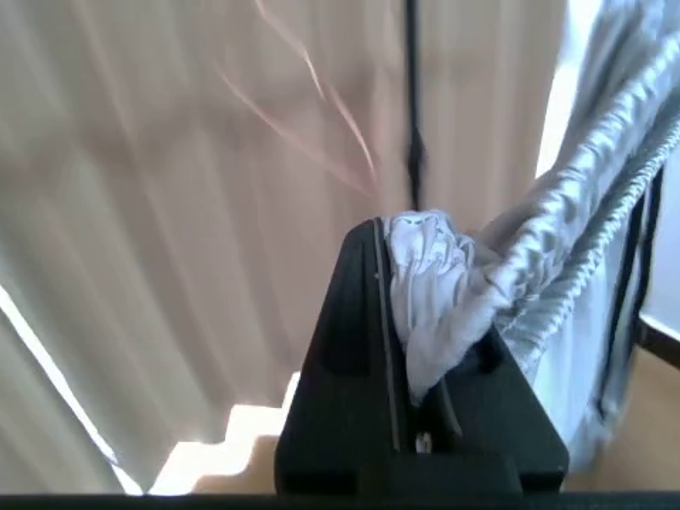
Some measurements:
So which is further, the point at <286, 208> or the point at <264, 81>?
point at <286, 208>
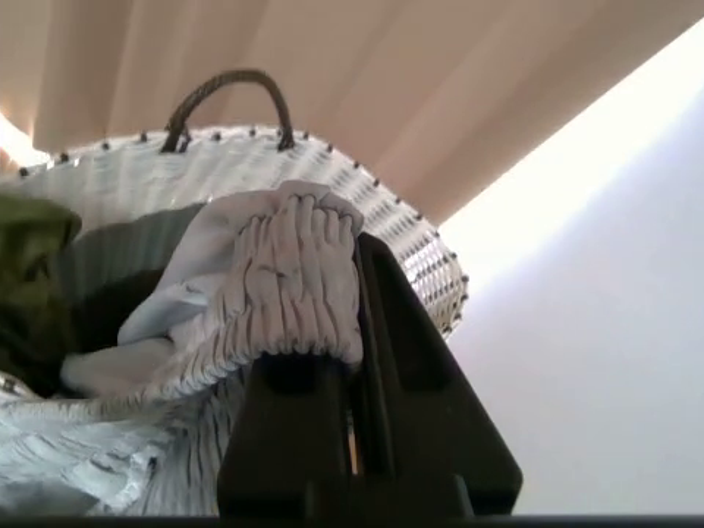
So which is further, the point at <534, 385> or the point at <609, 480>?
point at <534, 385>
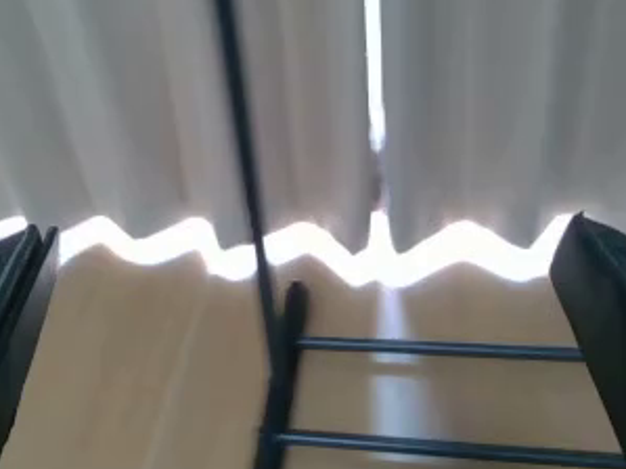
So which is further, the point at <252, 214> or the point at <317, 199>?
point at <317, 199>
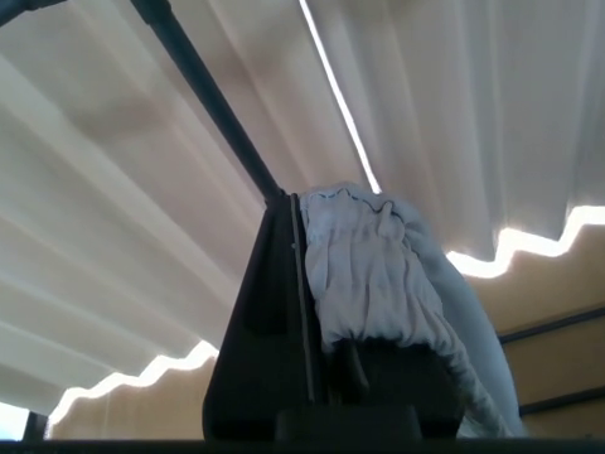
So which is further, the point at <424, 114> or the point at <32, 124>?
point at <424, 114>
